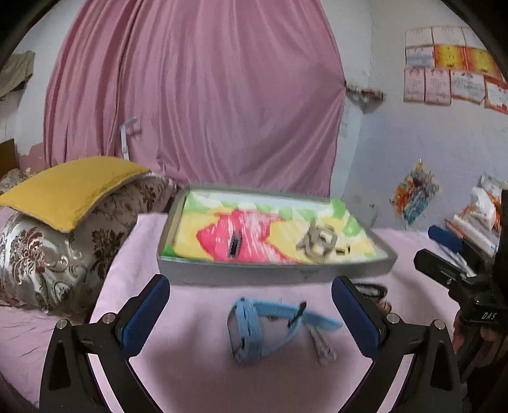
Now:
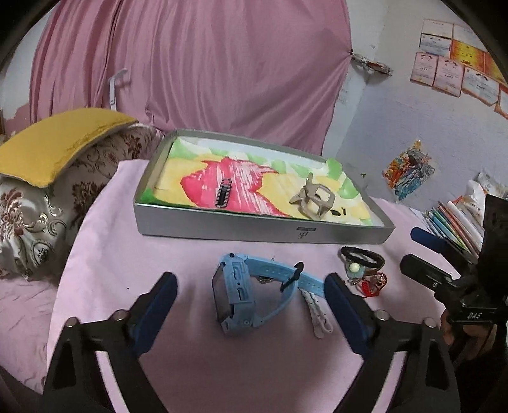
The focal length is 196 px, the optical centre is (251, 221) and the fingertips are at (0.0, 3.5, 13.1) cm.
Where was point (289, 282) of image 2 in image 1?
[295, 319]
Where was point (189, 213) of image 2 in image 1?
[205, 264]
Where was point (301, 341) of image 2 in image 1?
[307, 368]
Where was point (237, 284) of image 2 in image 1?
[247, 322]
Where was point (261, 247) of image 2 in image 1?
[270, 291]
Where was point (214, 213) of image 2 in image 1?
[227, 264]
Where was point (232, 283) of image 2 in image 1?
[243, 322]
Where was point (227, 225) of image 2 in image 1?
[239, 274]
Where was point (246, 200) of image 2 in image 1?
[256, 249]
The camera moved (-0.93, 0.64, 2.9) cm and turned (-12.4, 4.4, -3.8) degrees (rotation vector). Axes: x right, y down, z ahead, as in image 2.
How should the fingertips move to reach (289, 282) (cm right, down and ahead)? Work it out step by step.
In image 1: (295, 319)
Lens distortion: too large to triangulate
Depth ≈ 15.0 cm
Right of the camera ≈ 3.1 cm
Down from the camera ≈ 4.9 cm
From the fingertips = (right, down, depth) - fingertips = (3.1, 4.9, 15.0) - (0.0, 3.5, 13.1) = (3.1, 1.4, 1.9) cm
Between the fingers? no
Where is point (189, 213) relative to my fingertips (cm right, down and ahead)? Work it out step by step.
In image 1: (205, 264)
Lens distortion: small
Without the rotation = (205, 264) rotated by (12.4, -4.4, 3.8) degrees = (189, 218)
Shift in y = 218 - 213 = 5 px, too small to triangulate
Depth ≈ 15.3 cm
Right of the camera ≈ -5.0 cm
Down from the camera ≈ -0.6 cm
From the fingertips = (right, down, depth) - fingertips = (-5.0, -0.6, 15.3) - (0.0, 3.5, 13.1) = (-5.0, -4.1, 2.2) cm
Between the fingers? no
